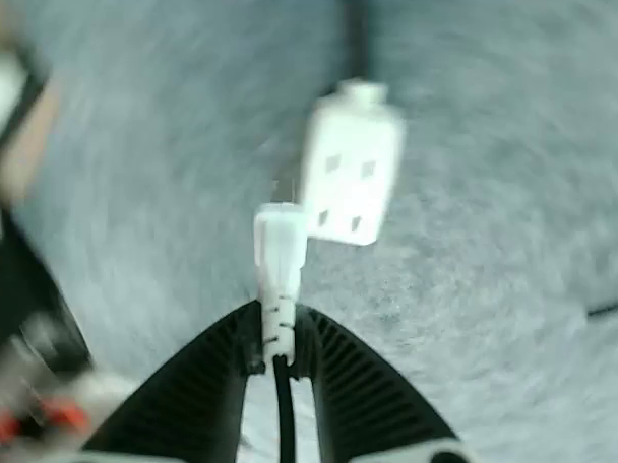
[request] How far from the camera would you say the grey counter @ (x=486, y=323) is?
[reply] roughly 21 cm
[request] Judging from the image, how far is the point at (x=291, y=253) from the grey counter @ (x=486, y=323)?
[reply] roughly 12 cm
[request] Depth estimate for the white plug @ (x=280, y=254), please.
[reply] roughly 13 cm
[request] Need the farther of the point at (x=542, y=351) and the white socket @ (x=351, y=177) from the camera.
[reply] the point at (x=542, y=351)
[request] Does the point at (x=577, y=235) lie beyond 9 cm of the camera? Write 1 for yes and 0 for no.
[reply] 1
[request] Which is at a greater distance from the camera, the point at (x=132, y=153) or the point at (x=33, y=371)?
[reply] the point at (x=33, y=371)
